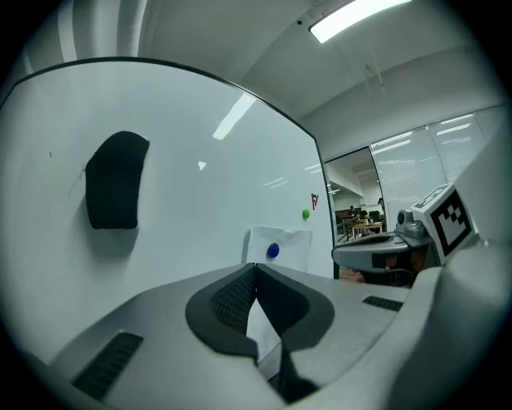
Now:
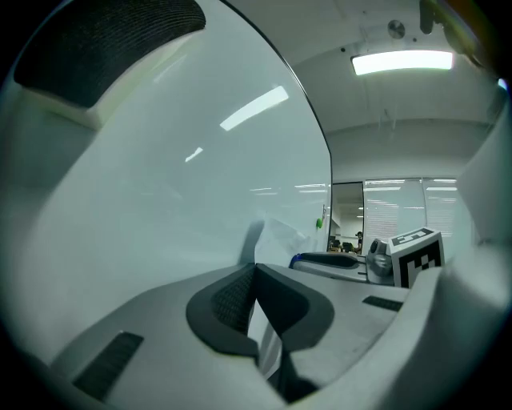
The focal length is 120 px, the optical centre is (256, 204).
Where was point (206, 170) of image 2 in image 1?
[190, 220]
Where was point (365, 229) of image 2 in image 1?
[384, 194]
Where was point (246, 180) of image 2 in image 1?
[215, 214]
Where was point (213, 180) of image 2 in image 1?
[195, 223]
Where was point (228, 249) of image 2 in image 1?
[215, 253]
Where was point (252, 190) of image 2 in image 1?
[221, 218]
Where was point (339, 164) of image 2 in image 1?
[341, 134]
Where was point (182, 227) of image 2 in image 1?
[188, 249]
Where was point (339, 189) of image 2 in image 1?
[349, 159]
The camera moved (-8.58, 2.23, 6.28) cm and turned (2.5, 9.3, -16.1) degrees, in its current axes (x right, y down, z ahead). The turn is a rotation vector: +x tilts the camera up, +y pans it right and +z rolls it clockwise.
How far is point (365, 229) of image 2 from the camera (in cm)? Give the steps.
In image 1: (384, 194)
Lens distortion: too large to triangulate
Estimated depth ≈ 174.3 cm
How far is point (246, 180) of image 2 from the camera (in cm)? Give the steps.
In image 1: (215, 214)
Lens distortion: small
With the camera's turn undone = (215, 214) rotated by (-2.5, -9.3, 16.1) degrees = (190, 205)
Disparity in x = 190 − 246 = -56 px
Pixels from centre = 190 − 256 = -66 px
Depth = (focal length × move right − pixels from centre × move ahead) ÷ disparity = (120 × (-8.58) − (-66) × 6.28) ÷ (-56) = (-1029.6 − (-414.48)) ÷ (-56) = -615.12 ÷ (-56) = 11.0 cm
